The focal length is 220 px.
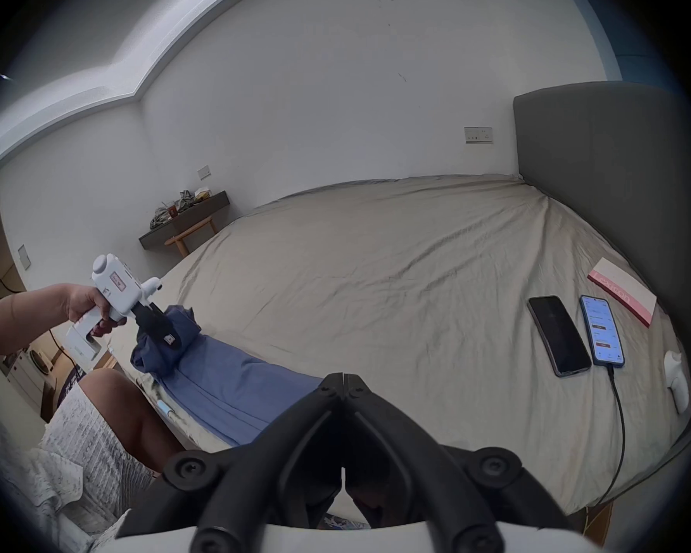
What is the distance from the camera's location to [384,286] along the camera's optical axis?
0.450 m

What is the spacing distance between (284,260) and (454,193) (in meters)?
0.765

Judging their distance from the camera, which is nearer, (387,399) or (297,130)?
(387,399)

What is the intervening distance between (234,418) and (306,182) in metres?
1.541

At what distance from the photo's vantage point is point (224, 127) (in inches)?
53.06

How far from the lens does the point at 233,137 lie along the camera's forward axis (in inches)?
54.91

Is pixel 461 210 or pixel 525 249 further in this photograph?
pixel 461 210

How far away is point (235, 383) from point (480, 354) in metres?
0.385

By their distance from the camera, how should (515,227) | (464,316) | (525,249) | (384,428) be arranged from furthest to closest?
(515,227), (525,249), (464,316), (384,428)

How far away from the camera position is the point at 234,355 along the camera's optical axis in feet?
1.158

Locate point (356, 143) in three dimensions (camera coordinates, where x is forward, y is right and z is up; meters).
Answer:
(1.250, 0.071, 0.847)

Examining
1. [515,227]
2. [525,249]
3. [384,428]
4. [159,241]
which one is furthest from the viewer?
[159,241]

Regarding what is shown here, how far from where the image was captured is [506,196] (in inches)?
28.58

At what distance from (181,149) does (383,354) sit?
8.101ft

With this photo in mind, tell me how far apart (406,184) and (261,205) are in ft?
3.959

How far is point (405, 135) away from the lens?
1.132 meters

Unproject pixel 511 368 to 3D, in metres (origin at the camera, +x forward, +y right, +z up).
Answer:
(0.232, 0.231, -0.124)

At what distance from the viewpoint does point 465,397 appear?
0.738 ft

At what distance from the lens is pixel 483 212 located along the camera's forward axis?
0.644 m

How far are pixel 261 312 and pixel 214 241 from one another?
0.964 meters

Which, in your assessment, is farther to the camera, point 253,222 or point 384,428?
point 253,222

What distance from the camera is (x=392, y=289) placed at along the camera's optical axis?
0.437 m

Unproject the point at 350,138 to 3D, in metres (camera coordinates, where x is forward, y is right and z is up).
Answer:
(1.236, 0.037, 0.881)
